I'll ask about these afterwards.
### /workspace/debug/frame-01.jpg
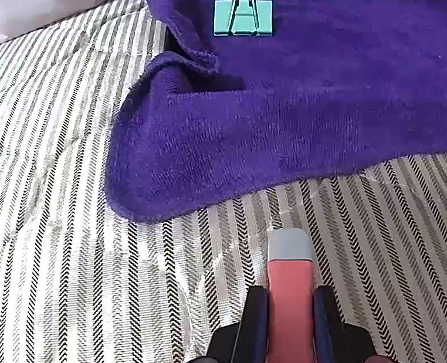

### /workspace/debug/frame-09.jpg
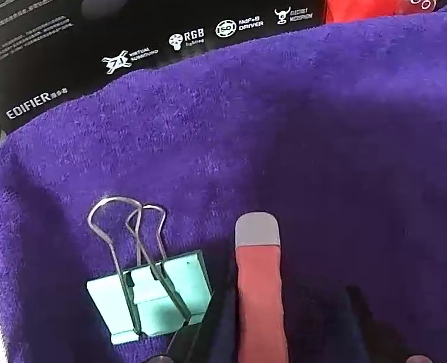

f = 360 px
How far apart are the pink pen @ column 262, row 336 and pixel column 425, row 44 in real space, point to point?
Measured point to point, the pink pen @ column 262, row 336 and pixel column 425, row 44 are 16.9cm apart.

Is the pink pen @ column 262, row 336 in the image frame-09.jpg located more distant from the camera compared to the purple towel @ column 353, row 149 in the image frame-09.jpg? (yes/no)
no

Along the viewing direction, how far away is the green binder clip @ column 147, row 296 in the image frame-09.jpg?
The z-distance from the camera to the green binder clip @ column 147, row 296 in the image frame-09.jpg is 11.6cm.

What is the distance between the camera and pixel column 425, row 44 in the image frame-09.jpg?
Pixel column 425, row 44 in the image frame-09.jpg is at a depth of 16.4cm.

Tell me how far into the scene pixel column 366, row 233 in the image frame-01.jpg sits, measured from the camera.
From where the picture was taken, pixel column 366, row 233 in the image frame-01.jpg is about 14.6cm away.

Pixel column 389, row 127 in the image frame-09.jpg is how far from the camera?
Seen from the camera, pixel column 389, row 127 in the image frame-09.jpg lies at a depth of 15.8cm.

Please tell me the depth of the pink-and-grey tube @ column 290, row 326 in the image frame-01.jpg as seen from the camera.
Measured from the camera, the pink-and-grey tube @ column 290, row 326 in the image frame-01.jpg is 10.2cm away.

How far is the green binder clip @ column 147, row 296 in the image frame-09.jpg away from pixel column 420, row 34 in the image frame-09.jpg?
The 3D distance between the green binder clip @ column 147, row 296 in the image frame-09.jpg and pixel column 420, row 34 in the image frame-09.jpg comes to 18.2cm.

